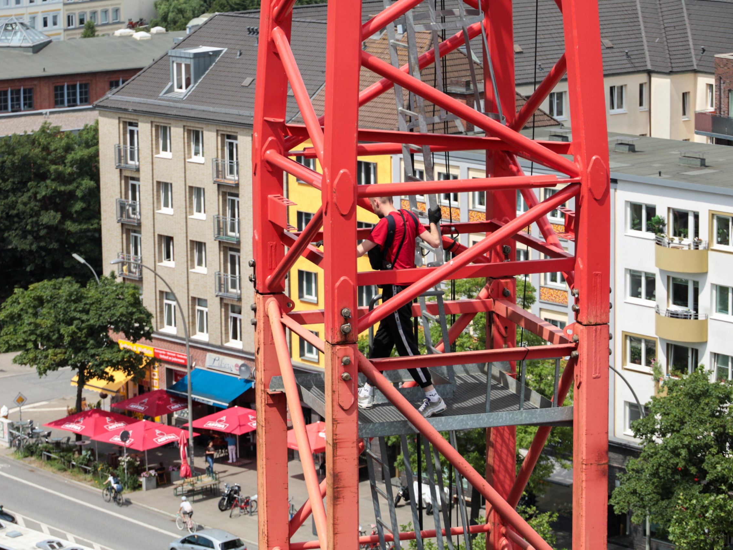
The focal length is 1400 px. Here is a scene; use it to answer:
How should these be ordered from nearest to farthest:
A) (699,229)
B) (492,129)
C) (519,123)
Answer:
1. (492,129)
2. (519,123)
3. (699,229)

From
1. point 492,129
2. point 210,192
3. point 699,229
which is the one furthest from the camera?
point 210,192

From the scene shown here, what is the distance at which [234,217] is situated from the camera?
75667 mm

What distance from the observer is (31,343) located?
7198cm

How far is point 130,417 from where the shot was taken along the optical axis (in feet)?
228

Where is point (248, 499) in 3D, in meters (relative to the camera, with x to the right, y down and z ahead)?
(-5.44, 10.34, 64.41)

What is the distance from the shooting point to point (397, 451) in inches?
2564

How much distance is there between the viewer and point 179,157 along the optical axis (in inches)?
3051

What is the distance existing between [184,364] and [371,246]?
6407 centimetres

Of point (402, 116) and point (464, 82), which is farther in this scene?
point (464, 82)

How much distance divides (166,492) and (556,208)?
55.8 meters

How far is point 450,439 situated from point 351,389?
378 cm

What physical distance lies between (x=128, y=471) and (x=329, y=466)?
190 ft

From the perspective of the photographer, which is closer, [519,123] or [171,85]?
[519,123]

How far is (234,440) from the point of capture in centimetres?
7292

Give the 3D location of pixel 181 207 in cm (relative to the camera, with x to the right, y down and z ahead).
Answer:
(-1030, -376, 7800)

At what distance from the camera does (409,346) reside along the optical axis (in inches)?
665

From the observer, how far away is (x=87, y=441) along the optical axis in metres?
77.0

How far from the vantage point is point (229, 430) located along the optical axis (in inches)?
2691

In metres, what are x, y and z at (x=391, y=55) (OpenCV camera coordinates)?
(0.29, -2.58, 16.42)

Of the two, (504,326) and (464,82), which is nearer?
(504,326)

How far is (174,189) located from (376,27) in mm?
63945

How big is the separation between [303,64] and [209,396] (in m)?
18.5
